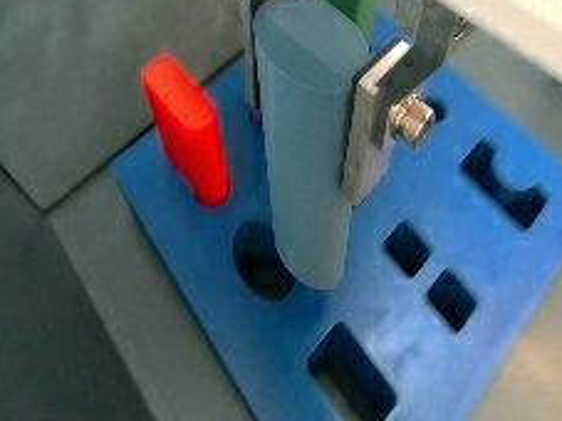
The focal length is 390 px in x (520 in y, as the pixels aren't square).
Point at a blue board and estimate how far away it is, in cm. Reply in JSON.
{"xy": [464, 236], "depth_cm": 23.6}
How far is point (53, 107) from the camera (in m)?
0.295
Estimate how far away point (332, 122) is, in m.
0.117
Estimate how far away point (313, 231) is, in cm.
15.8
